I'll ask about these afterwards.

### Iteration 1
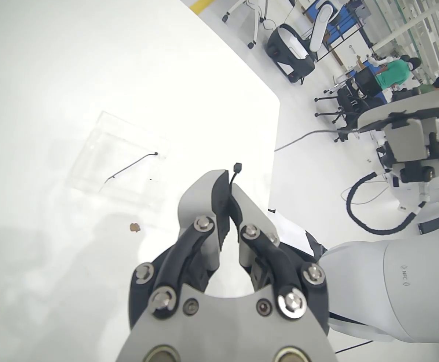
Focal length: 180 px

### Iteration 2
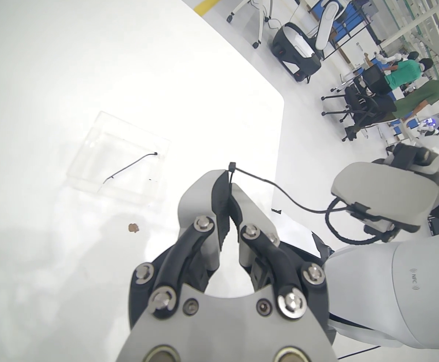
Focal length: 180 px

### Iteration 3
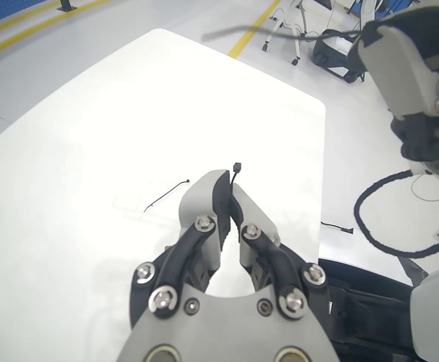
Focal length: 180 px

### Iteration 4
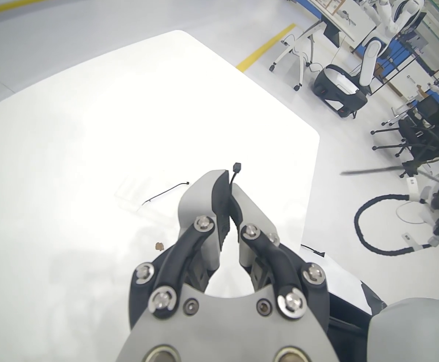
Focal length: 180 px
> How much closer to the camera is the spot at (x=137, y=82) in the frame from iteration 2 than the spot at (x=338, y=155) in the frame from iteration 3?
112.7 centimeters
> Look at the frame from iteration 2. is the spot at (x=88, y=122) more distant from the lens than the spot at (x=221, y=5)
no
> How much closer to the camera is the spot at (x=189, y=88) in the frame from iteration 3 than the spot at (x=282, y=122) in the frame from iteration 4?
10.1 centimeters
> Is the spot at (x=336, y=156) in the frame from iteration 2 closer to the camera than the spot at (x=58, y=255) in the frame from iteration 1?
no
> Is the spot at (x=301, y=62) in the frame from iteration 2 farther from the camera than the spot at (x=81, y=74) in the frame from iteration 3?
yes
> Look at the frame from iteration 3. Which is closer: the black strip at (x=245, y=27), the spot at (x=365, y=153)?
the spot at (x=365, y=153)
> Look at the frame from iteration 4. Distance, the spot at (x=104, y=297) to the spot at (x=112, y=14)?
223.3 centimeters
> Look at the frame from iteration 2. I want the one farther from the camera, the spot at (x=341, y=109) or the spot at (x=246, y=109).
the spot at (x=341, y=109)
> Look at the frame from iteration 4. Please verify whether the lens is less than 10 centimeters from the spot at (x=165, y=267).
yes
